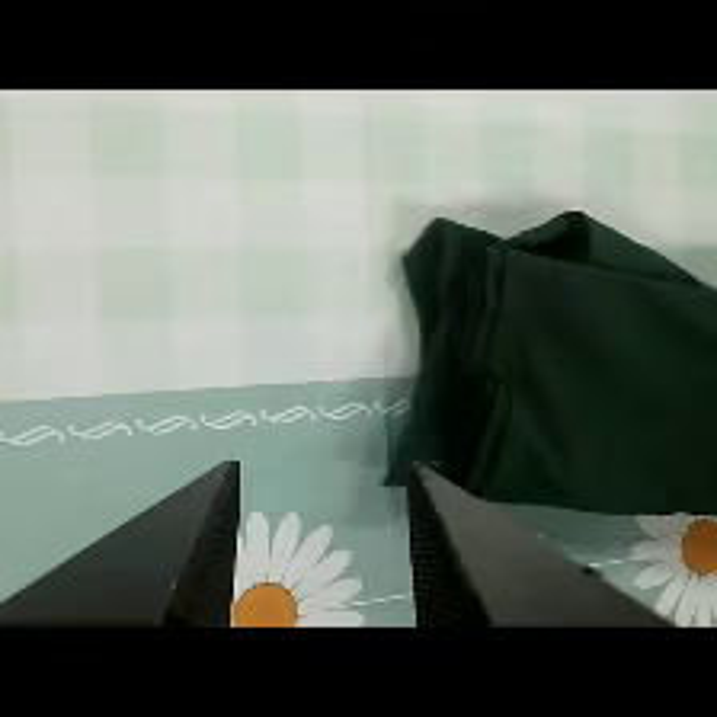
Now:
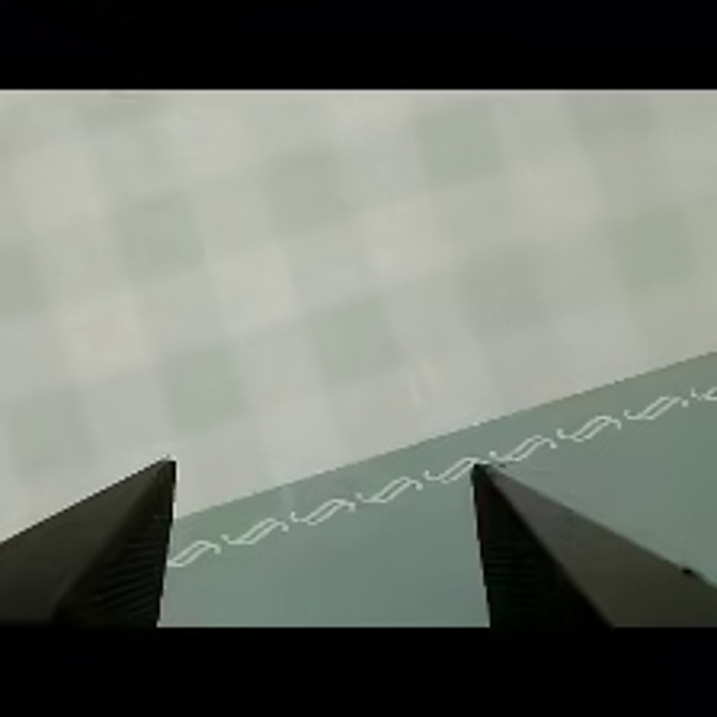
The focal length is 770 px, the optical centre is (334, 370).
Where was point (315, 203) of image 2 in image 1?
[397, 162]
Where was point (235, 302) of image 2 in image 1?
[317, 220]
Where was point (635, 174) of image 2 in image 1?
[616, 218]
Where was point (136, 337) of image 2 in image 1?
[230, 224]
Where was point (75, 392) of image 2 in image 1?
[166, 255]
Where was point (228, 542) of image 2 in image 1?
[265, 417]
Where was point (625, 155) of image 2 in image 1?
[613, 202]
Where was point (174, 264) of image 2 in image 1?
[276, 173]
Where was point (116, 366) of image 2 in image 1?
[208, 243]
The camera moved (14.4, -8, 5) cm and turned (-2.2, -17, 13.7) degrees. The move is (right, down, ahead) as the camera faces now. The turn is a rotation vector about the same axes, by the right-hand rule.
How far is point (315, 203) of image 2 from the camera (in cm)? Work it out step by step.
Same point in image 1: (397, 162)
Lens distortion: small
Corrected for the turn = (397, 162) rotated by (2.2, 17, -13.7) degrees = (579, 78)
Disparity in x = 579 − 315 = 264 px
Pixels from centre = 579 − 334 = 245 px
Depth = (focal length × move right − pixels from centre × move ahead) ÷ disparity = (770 × 14.4 − 245 × 5) ÷ 264 = (11088 − 1225) ÷ 264 = 9863 ÷ 264 = 37.4 cm
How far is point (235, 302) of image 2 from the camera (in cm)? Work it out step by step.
Same point in image 1: (317, 220)
Lens distortion: small
Corrected for the turn = (317, 220) rotated by (2.2, 17, -13.7) degrees = (508, 165)
Disparity in x = 508 − 235 = 273 px
Pixels from centre = 508 − 334 = 174 px
Depth = (focal length × move right − pixels from centre × move ahead) ÷ disparity = (770 × 14.4 − 174 × 5) ÷ 273 = (11088 − 870) ÷ 273 = 10218 ÷ 273 = 37.4 cm
